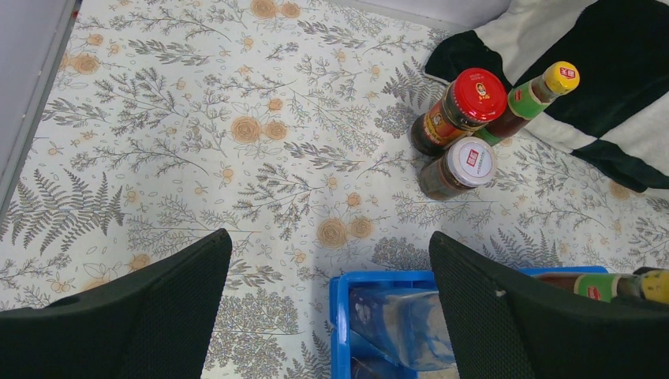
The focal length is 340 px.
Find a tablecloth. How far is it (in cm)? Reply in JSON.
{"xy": [197, 142], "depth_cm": 44.4}
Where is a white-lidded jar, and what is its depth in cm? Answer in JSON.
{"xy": [461, 167], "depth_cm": 40.2}
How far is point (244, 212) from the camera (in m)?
0.43
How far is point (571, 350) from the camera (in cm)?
6.1
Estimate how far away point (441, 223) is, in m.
0.48
